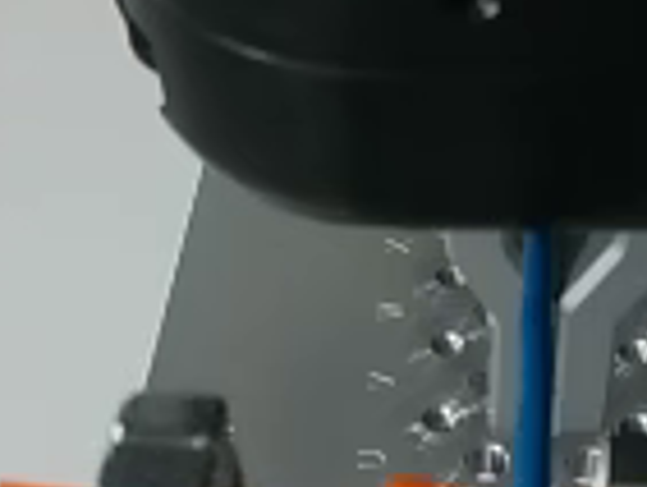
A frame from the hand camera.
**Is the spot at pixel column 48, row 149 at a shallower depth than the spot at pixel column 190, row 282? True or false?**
false

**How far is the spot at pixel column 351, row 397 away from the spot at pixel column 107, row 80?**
~13.9cm

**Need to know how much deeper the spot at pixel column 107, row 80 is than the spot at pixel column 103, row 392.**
~8.3cm

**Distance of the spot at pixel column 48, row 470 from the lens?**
~28.7cm

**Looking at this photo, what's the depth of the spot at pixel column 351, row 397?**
~28.6cm

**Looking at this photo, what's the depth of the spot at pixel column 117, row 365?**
~30.7cm

